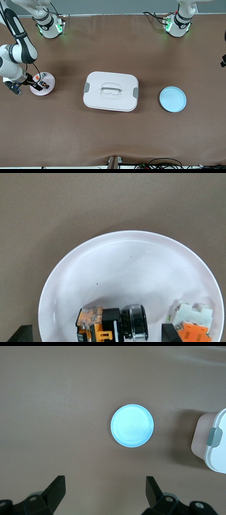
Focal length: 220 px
Operator: How far across, left or right, is the switch near [110, 329] from the jaws, in centimetres?
Robot: right: 1 centimeter
Operator: how far from the pink plate near [75, 265] are the gripper tips right now
A. 5 centimeters
B. 8 centimeters
Robot: B. 8 centimeters
Operator: How far forward, along the gripper's axis, is the switch near [110, 329] from the tips of the jaws?
A. 21 centimeters
B. 6 centimeters
C. 4 centimeters
D. 12 centimeters
Robot: C. 4 centimeters
